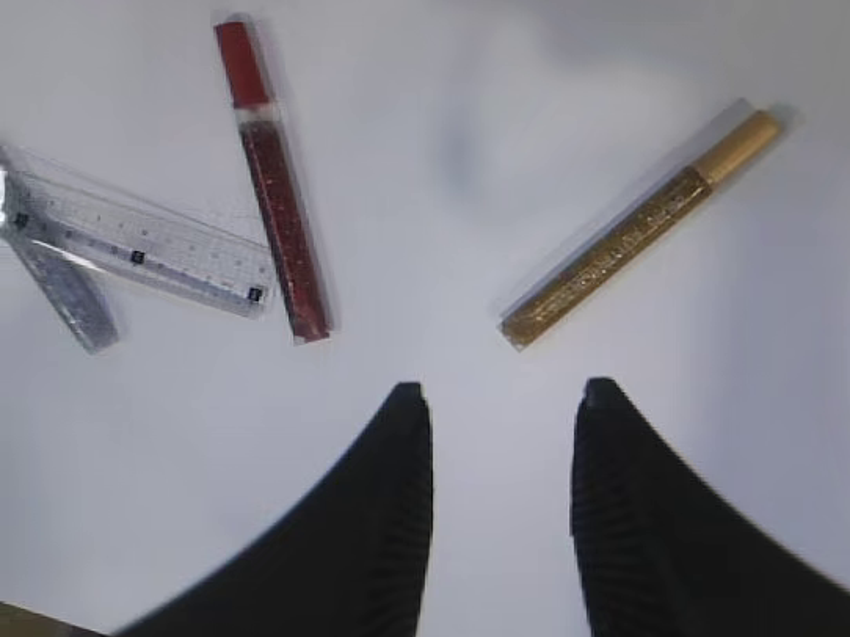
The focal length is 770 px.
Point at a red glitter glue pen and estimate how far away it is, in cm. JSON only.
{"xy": [259, 123], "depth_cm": 31.0}
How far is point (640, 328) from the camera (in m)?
0.308
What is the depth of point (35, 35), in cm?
32.4
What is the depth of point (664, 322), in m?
0.307
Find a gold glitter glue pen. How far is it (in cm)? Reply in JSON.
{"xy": [701, 178], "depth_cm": 28.7}
